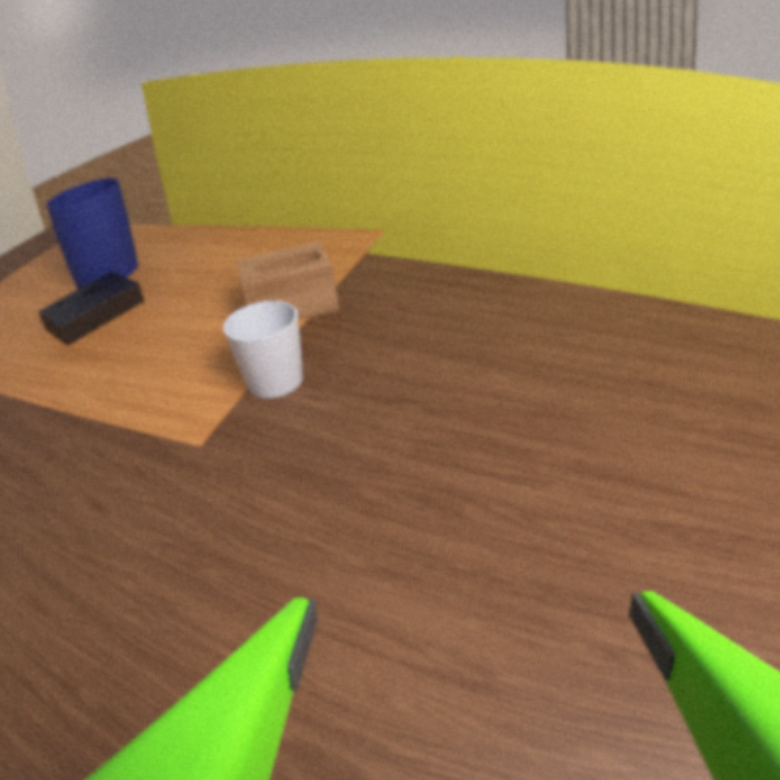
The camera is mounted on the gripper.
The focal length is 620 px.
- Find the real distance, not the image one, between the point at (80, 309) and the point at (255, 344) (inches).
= 11.7
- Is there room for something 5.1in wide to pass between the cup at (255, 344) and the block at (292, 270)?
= Nope
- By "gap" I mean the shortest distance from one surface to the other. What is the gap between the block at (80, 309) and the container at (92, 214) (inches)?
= 0.7
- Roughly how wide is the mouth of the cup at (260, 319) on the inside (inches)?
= 2.3
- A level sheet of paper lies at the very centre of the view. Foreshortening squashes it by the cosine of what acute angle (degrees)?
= 53
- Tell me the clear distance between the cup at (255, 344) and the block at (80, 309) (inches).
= 9.2
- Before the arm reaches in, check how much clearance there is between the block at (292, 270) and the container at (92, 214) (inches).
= 8.6
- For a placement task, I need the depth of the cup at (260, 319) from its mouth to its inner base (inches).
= 2.1
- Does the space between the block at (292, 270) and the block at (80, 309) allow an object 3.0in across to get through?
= Yep
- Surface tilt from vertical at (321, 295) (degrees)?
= 0
